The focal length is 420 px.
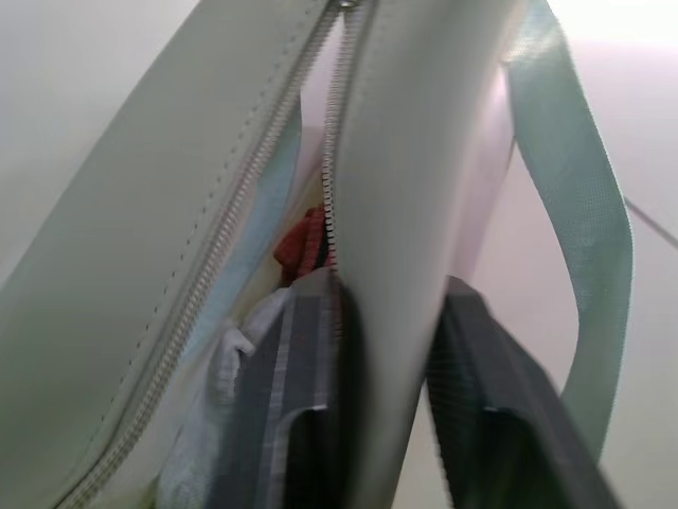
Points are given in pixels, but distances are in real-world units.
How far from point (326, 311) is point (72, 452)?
6.1 cm

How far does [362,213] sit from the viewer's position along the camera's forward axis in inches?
2.97

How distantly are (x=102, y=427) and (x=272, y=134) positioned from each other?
2.73 inches

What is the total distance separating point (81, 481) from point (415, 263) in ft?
0.264

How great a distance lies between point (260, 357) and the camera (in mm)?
64

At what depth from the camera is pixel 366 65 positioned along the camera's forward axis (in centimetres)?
7.7

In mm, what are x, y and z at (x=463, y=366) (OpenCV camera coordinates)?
(19, 17, 62)

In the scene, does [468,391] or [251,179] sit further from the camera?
[251,179]

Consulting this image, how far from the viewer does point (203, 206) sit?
0.083 meters

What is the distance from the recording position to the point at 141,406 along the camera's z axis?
0.279 ft

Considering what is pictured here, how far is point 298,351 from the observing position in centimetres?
6.3

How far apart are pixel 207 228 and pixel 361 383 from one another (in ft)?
0.137

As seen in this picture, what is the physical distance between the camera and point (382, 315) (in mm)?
71

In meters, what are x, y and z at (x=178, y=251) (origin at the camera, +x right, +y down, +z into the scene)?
(-0.031, 0.000, 0.083)

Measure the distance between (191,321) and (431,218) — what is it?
50 mm

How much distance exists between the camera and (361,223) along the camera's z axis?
0.075 meters

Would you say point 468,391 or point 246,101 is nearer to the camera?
point 468,391

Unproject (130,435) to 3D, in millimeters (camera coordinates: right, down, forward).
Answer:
(-43, 38, 87)

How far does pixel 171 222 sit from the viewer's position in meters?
0.082
